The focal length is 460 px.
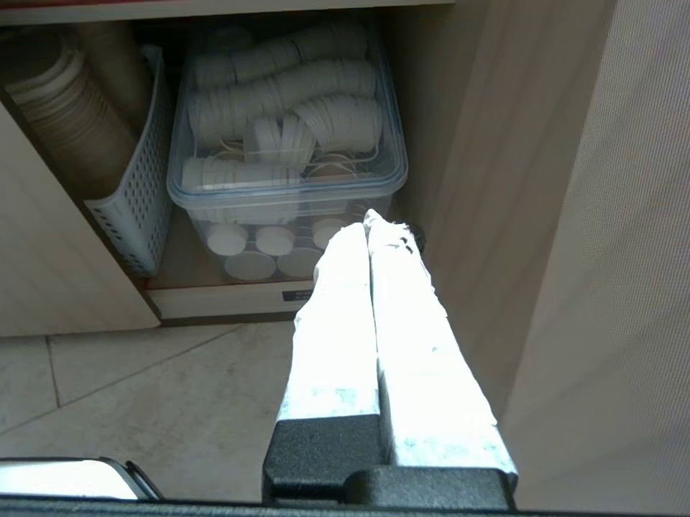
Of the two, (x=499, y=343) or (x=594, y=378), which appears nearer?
(x=594, y=378)

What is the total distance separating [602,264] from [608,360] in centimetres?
5.9

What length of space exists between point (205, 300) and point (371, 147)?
1.144ft

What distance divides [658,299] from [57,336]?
2.808 feet

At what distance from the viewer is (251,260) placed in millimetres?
704

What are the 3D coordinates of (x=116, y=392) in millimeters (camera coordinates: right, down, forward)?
(-367, 216, 725)

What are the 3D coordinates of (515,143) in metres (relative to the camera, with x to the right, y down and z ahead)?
(0.127, -0.085, 0.347)

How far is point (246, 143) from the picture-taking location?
25.66 inches

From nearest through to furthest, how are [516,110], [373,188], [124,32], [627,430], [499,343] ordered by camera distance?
[627,430] → [516,110] → [499,343] → [373,188] → [124,32]

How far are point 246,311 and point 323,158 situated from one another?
0.28 metres

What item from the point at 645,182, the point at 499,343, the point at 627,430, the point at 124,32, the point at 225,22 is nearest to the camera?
the point at 645,182

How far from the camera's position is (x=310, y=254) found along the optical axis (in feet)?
2.30

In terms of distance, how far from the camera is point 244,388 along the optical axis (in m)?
0.73

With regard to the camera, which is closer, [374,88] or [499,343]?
[499,343]

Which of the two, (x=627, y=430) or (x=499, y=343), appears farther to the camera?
(x=499, y=343)

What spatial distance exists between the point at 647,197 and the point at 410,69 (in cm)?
45.8

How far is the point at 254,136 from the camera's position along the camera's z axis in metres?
0.63

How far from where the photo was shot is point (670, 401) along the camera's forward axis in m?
0.23

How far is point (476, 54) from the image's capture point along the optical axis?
393 mm

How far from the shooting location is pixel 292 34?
2.436 ft

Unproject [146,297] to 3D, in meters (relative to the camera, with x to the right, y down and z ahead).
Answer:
(-0.293, 0.058, 0.670)

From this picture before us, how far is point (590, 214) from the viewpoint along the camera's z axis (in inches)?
10.84

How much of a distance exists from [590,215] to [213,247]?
1.683 feet
